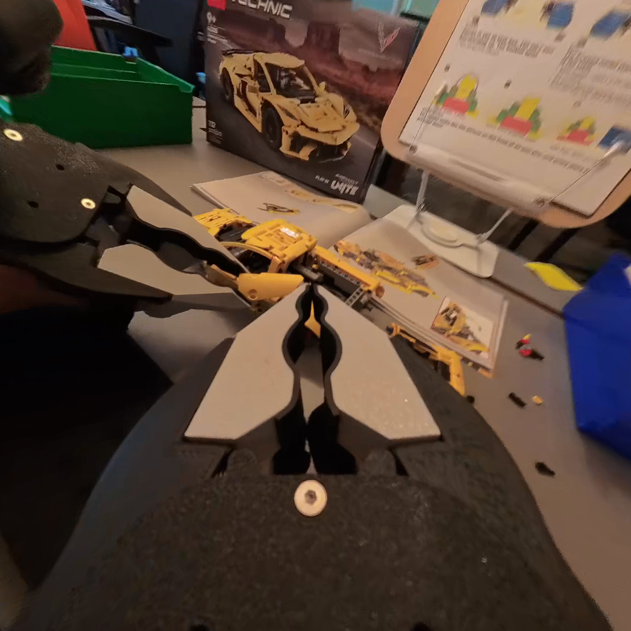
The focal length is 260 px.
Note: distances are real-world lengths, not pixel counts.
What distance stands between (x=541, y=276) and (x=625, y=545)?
442 mm

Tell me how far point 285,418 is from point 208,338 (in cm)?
21.1

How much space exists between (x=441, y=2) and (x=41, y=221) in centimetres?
55.7

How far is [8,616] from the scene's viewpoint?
124 millimetres

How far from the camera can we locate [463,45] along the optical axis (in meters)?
0.37

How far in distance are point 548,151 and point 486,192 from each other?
0.08 metres

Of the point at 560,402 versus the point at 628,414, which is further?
the point at 560,402

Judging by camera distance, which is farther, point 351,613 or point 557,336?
point 557,336

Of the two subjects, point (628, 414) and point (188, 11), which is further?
point (188, 11)

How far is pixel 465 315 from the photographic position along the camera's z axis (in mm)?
373

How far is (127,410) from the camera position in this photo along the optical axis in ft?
0.58

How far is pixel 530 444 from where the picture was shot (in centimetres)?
25.5

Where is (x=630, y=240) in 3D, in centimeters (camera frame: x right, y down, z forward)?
(201.8, -47.9, 169.6)

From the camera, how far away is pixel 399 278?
15.54 inches

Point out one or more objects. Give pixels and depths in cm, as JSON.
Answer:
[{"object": "green bin", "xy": [102, 102], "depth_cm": 43.9}]

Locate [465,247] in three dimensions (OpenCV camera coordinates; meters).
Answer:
(0.296, -0.134, 0.524)

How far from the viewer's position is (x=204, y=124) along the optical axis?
0.70 meters

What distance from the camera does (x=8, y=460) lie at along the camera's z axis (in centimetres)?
14.4
